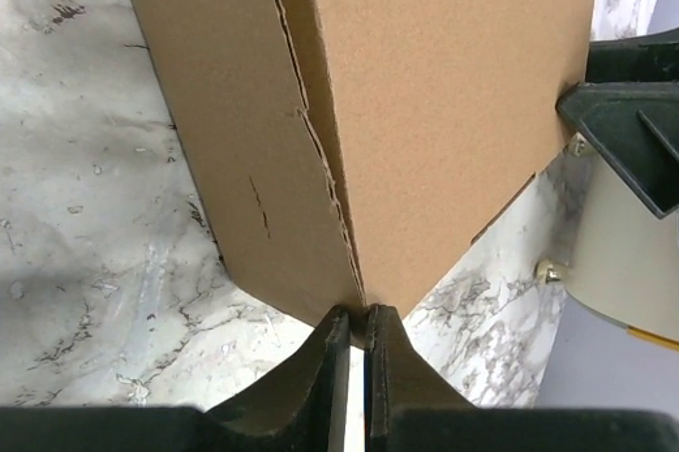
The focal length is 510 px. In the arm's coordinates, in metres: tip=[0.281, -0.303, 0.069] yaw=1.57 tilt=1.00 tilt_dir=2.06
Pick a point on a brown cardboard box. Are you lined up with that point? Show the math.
Brown cardboard box: at (361, 84)
Going straight down, the gripper lands at: (286, 286)
Gap right in the picture ≈ -0.006 m, ignoring height (the point only appears right of the landing spot because of the viewpoint)
Gap up in the picture ≈ 0.066 m
Picture right, in the arm's axes = (cos(yaw), sin(yaw)) = (cos(1.57), sin(1.57)) = (0.001, 1.000)
Picture up, in the arm's axes = (-sin(yaw), cos(yaw)) = (-1.000, 0.001)
Move = gap right · picture right + gap up · picture up = -0.006 · (0.001, 1.000) + 0.066 · (-1.000, 0.001) = (-0.066, -0.006) m
Goal = tip + move = (0.281, -0.303) + (-0.066, -0.006) = (0.215, -0.309) m
Distance to move = √((-0.066)² + (-0.006)²) = 0.066 m
Lined up (within 0.02 m)? 0.066 ≥ 0.02, so no
